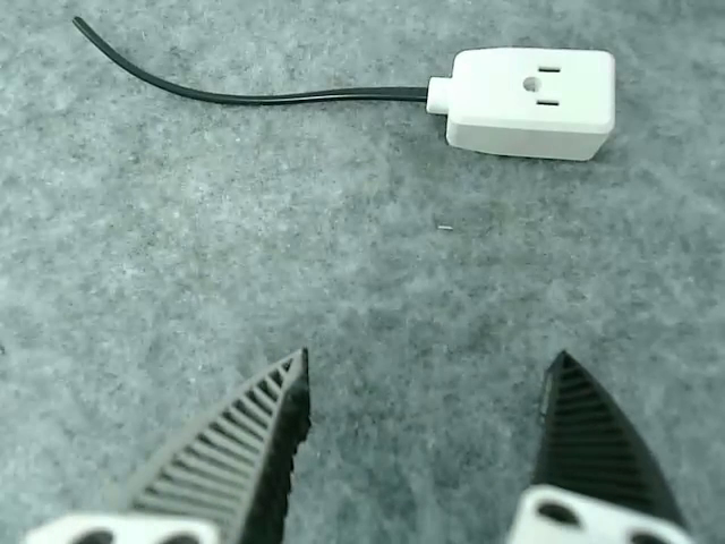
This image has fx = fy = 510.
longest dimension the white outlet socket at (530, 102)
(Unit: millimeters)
56
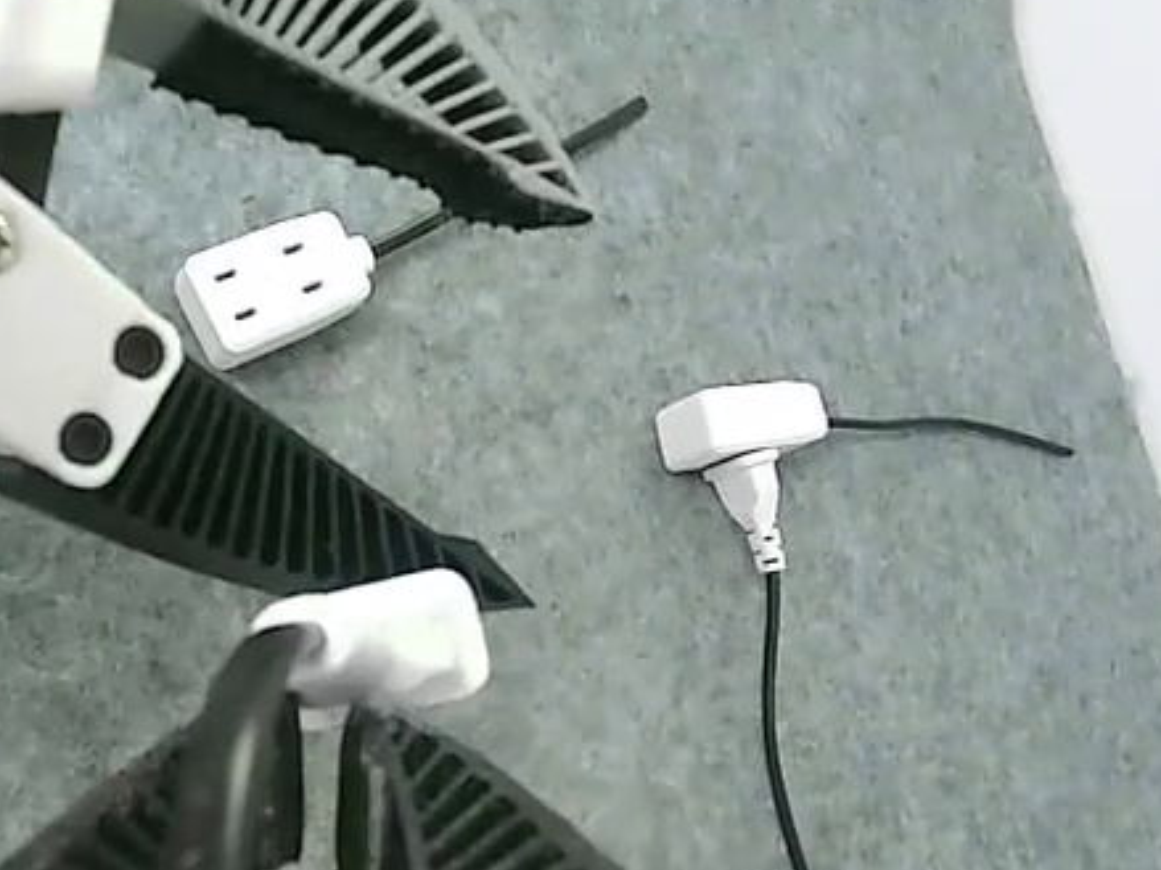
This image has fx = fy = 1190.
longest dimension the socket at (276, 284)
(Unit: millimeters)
58
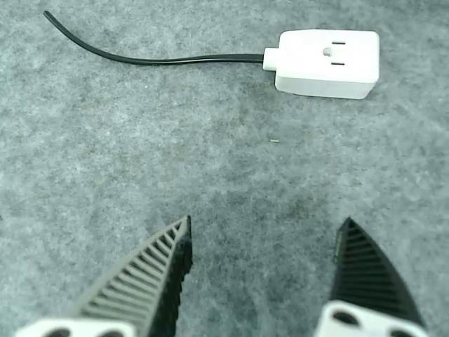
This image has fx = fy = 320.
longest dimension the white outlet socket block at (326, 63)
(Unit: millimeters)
56
